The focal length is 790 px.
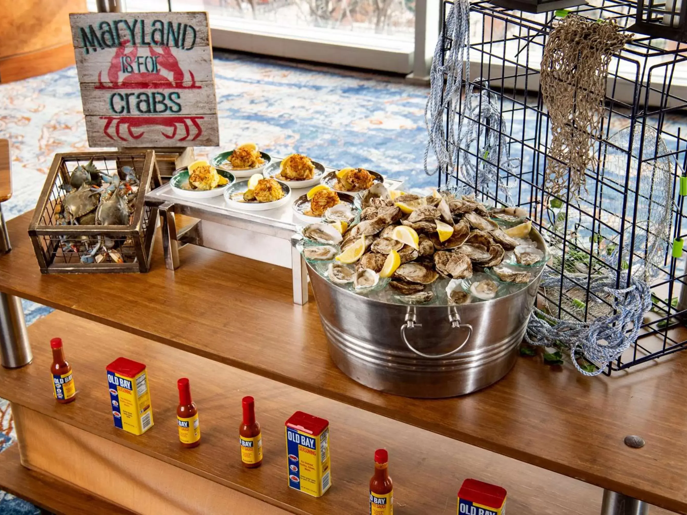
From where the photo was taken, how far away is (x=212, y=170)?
1.71m

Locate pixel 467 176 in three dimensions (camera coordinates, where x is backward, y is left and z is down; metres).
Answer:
(-1.67, -0.26, -0.17)

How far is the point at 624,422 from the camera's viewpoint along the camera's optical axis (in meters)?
1.25

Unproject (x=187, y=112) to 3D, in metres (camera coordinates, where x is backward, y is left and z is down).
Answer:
(-1.97, 0.39, -0.36)

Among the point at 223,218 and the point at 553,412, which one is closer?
the point at 553,412

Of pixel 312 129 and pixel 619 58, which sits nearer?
pixel 619 58

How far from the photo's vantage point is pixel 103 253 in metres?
1.75

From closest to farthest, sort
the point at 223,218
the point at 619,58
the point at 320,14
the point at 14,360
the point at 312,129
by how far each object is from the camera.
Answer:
the point at 619,58 < the point at 223,218 < the point at 14,360 < the point at 312,129 < the point at 320,14

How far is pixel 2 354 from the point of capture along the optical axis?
1.95m

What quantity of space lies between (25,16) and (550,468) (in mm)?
5434

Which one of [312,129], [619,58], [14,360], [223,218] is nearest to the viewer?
[619,58]

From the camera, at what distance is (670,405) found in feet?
4.18

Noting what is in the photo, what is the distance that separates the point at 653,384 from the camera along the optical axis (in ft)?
4.34

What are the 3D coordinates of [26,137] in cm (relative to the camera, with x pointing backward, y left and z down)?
(-463, 185, -70)

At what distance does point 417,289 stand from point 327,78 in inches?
177

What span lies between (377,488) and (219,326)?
17.0 inches

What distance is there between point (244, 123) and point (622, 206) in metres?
3.54

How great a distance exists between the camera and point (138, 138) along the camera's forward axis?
2017 mm

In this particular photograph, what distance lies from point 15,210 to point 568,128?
3.05m

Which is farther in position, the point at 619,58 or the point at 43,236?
the point at 43,236

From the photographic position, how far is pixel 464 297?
1192mm

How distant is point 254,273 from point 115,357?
50 centimetres

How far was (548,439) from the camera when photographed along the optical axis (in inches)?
48.0
